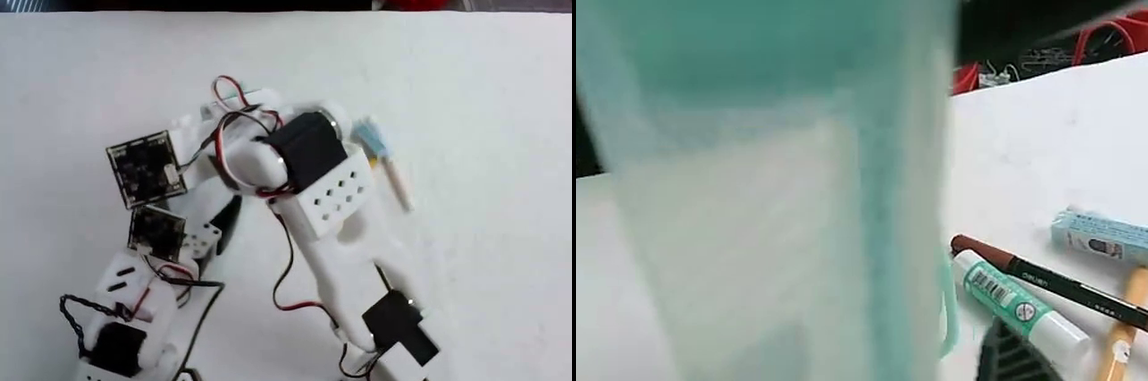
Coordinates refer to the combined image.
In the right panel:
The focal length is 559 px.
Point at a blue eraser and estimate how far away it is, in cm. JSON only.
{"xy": [1106, 238], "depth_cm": 29.3}
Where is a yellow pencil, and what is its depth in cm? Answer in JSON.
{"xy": [1117, 356], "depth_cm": 24.4}
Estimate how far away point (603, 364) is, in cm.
26.7
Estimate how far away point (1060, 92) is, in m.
0.422
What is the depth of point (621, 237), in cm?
32.6
